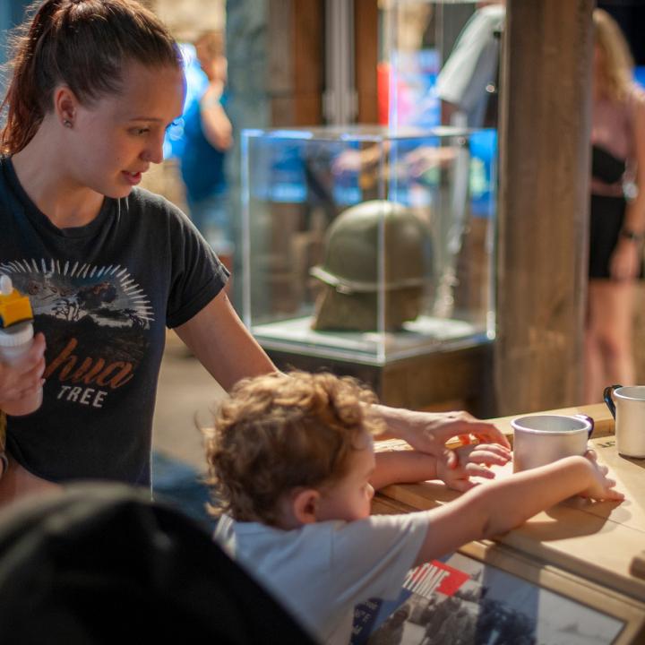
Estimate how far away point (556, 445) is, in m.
1.653
